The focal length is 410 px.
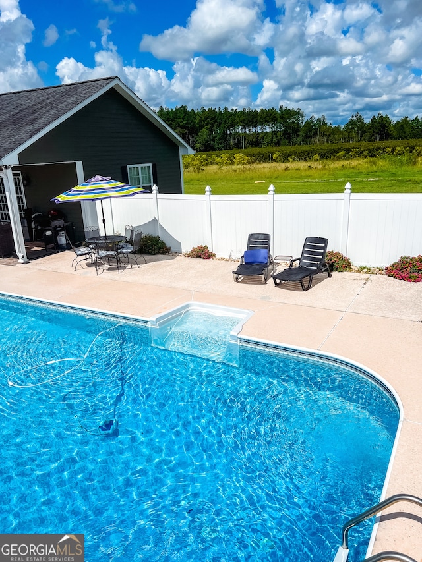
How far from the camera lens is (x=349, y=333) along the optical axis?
7383 millimetres

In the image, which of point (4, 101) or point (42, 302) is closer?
point (42, 302)

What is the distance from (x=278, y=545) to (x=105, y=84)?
1497cm

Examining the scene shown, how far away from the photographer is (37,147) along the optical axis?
42.1ft

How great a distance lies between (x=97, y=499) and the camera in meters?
4.59

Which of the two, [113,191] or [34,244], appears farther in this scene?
[34,244]

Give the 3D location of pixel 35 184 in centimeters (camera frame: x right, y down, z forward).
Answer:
(-671, -372, 1586)

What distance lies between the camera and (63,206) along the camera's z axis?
15523 mm

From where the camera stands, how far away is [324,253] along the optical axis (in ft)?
34.2

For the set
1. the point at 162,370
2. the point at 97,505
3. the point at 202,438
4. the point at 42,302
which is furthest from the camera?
the point at 42,302

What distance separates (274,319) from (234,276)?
2.90m

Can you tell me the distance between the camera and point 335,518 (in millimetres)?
4164

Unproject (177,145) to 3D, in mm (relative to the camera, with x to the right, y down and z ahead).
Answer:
(-1555, -6189, 18938)

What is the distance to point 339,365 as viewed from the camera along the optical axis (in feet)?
21.6

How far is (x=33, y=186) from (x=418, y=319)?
14.2m

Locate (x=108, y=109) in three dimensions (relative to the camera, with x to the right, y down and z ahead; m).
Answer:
(-3.79, -6.34, 15.30)

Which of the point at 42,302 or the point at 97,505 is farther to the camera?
the point at 42,302

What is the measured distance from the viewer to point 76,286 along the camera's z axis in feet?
35.0

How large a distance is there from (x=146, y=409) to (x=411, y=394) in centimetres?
368

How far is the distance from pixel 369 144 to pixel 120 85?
35161mm

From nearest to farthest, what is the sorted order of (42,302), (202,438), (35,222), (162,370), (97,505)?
(97,505)
(202,438)
(162,370)
(42,302)
(35,222)

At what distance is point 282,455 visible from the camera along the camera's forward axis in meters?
5.02

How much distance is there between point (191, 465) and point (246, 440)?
78 centimetres
